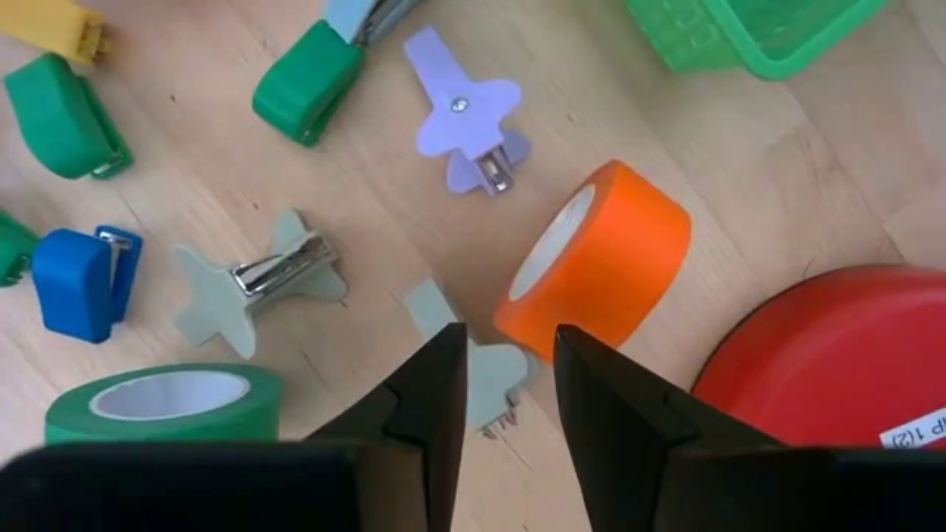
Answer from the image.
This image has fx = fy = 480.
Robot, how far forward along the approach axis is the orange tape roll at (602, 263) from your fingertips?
1.5 cm.
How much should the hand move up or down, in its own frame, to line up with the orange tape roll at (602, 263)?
1.5 cm up.
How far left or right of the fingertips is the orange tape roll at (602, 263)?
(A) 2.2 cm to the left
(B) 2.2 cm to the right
(B) 2.2 cm to the right
